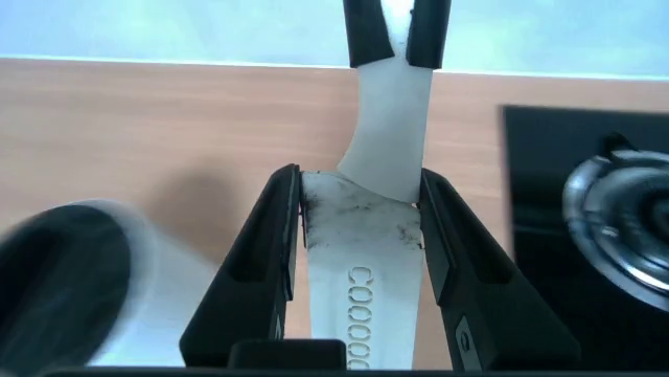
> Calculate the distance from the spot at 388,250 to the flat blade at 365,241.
Around 0.009 m.
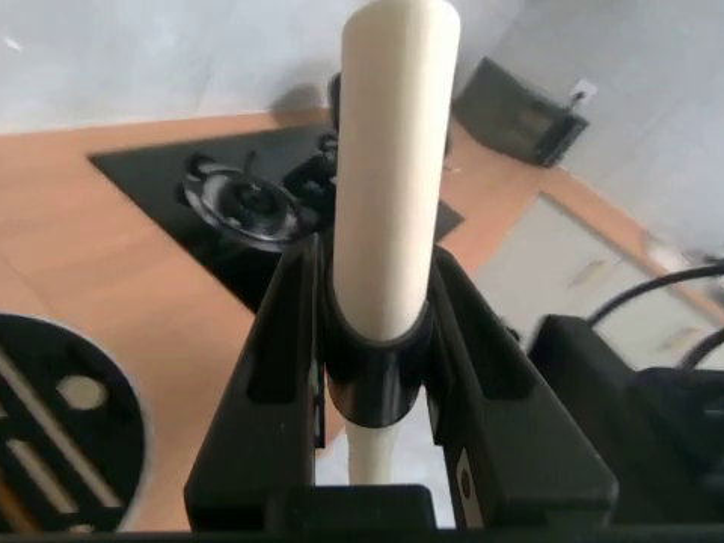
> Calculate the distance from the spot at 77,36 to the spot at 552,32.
Around 1.586 m.
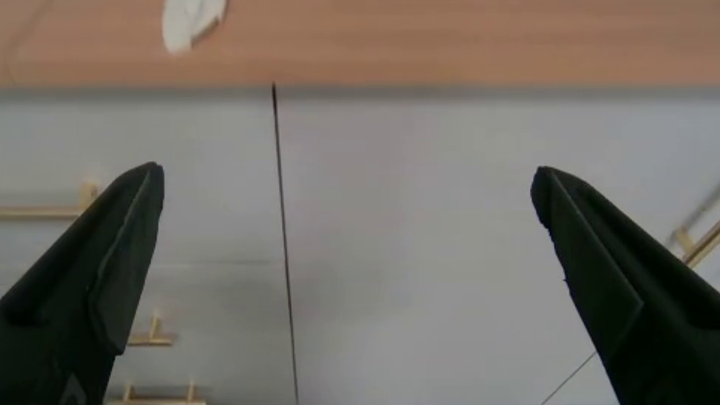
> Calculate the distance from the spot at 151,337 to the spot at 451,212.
Around 0.391 m.
